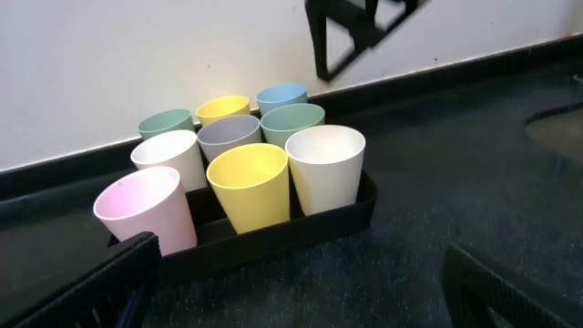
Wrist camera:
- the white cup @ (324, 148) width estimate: 0.066m
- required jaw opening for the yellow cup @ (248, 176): 0.066m
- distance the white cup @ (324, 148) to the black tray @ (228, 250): 0.138m
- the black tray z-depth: 0.272m
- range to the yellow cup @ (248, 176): 0.312m
